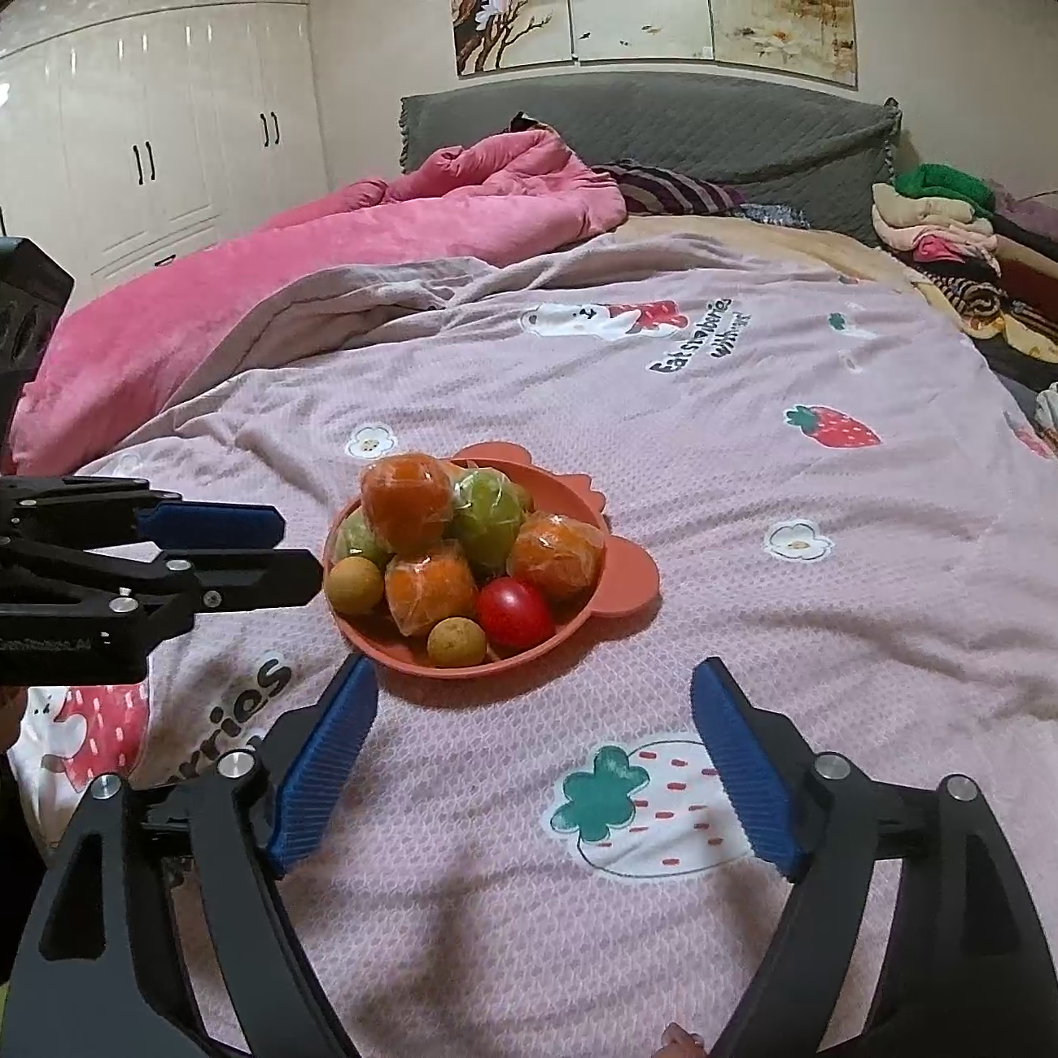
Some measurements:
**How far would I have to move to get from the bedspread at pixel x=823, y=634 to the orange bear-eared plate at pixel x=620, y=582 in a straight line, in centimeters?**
9 cm

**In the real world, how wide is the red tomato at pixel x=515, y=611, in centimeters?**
3 cm

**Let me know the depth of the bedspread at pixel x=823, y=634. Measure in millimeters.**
183 mm

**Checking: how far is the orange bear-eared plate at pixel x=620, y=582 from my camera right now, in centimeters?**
20 cm

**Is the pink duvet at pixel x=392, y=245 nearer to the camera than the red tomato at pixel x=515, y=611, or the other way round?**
the red tomato

